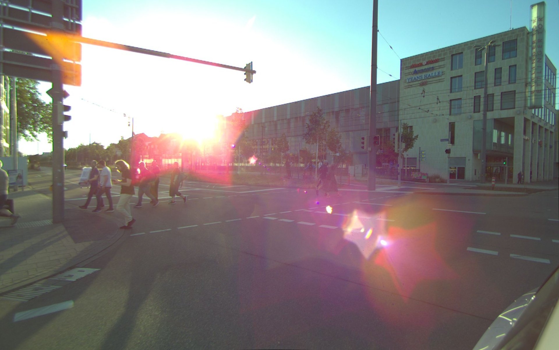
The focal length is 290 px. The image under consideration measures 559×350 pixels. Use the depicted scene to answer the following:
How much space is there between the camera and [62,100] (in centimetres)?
829

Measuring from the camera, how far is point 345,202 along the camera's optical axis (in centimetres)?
1175

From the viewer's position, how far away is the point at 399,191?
16285 millimetres

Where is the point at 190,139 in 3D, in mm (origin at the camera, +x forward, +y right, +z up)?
(35340, -10465, 3788)

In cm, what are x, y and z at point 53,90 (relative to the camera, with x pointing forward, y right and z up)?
(820, -631, 221)

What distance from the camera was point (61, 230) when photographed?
7.03 meters

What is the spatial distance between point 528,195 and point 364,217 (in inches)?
445

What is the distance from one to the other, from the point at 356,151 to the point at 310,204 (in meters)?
51.1

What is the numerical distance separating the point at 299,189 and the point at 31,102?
47.0m

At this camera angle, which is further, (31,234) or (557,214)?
(557,214)

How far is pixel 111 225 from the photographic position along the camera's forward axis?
758cm

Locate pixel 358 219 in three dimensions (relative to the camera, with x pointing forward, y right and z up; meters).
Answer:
(8.08, 2.32, -1.29)

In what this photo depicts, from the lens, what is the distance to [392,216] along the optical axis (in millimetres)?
8547

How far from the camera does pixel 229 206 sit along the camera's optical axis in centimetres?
1076

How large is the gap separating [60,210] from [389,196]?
13457 mm

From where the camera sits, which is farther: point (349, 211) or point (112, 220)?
point (349, 211)

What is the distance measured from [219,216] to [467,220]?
7.02 metres

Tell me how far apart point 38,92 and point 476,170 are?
67.8 m

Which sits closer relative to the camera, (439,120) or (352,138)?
(439,120)

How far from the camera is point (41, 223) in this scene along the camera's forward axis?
26.0ft

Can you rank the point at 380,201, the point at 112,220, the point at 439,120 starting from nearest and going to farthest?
1. the point at 112,220
2. the point at 380,201
3. the point at 439,120

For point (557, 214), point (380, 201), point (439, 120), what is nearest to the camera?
point (557, 214)

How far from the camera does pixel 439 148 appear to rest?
48.0 meters
